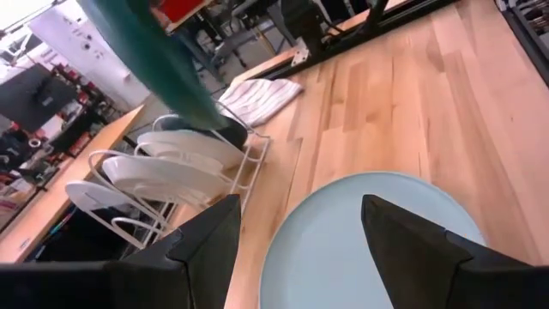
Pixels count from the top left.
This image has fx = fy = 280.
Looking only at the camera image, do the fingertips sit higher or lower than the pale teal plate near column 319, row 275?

higher

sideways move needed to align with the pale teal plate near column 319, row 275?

44mm to the right

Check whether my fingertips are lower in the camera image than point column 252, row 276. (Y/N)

N

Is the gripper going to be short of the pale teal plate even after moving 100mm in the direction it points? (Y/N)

Y

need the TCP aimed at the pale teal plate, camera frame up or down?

down

